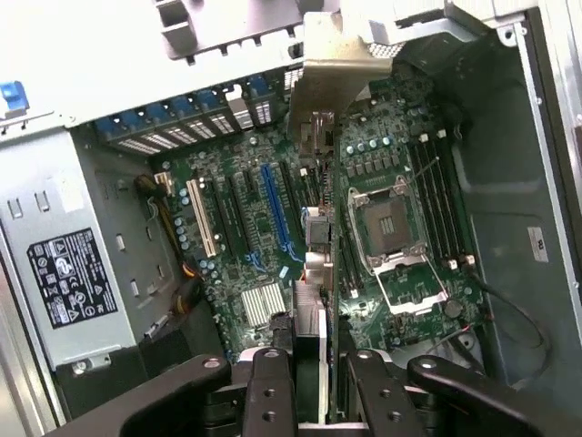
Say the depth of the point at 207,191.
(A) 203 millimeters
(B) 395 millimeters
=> B
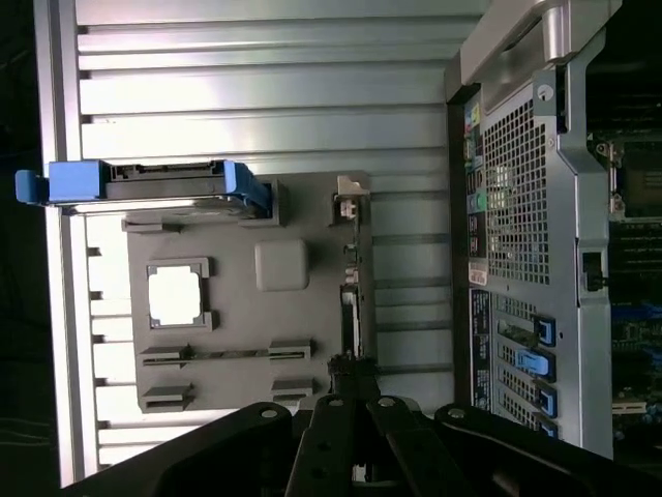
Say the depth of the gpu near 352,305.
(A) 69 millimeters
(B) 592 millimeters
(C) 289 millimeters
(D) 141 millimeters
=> C
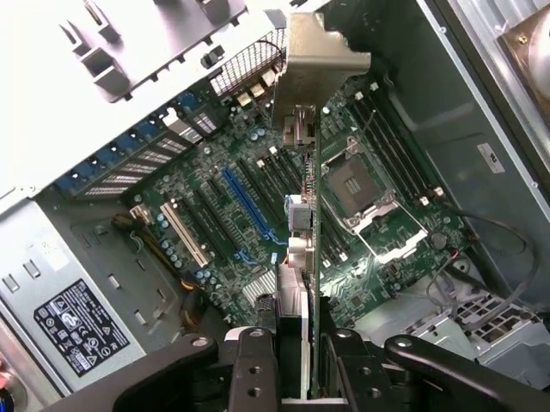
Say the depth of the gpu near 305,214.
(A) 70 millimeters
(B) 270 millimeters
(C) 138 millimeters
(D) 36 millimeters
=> C
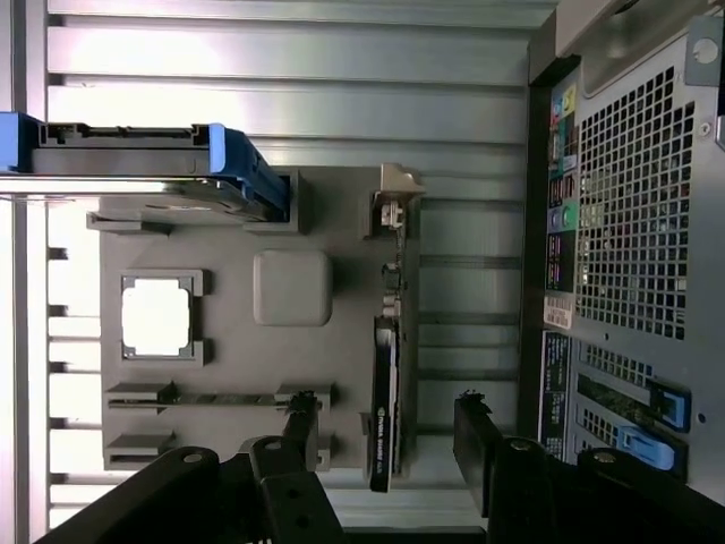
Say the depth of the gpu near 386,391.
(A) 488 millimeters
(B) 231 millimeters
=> B
